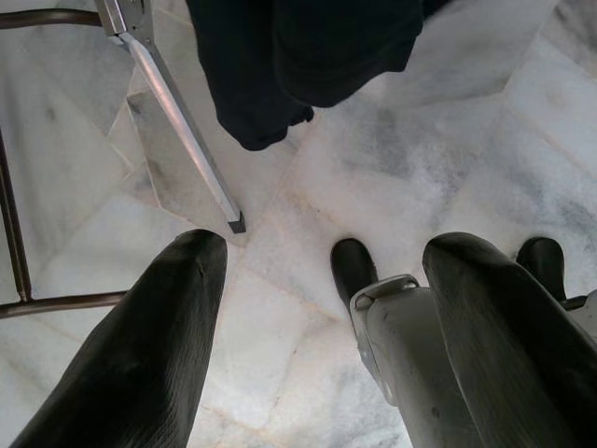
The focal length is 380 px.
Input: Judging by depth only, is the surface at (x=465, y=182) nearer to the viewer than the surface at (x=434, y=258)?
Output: nope
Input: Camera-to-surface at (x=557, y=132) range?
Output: 598mm
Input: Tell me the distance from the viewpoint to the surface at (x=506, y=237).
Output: 603mm
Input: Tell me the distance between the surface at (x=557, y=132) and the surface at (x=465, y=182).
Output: 168mm
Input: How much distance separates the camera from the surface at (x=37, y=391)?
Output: 646mm
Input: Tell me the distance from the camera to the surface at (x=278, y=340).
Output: 626mm
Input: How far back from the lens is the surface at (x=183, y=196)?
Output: 631mm
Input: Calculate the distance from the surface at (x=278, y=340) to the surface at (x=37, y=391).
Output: 426mm
